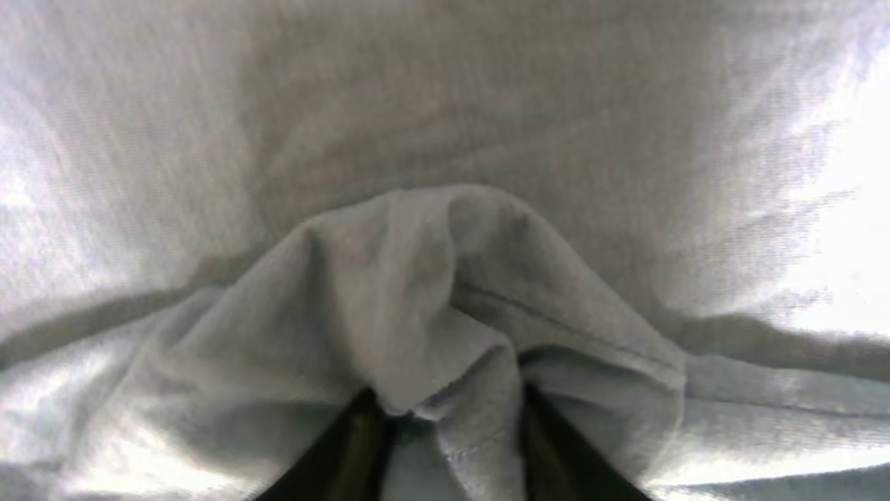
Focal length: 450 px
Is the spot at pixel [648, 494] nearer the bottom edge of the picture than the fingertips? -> yes
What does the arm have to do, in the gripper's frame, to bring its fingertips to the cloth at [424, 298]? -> 0.3 centimeters to the left / 2.9 centimeters up / 0.2 centimeters back
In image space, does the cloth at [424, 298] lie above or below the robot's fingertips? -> above
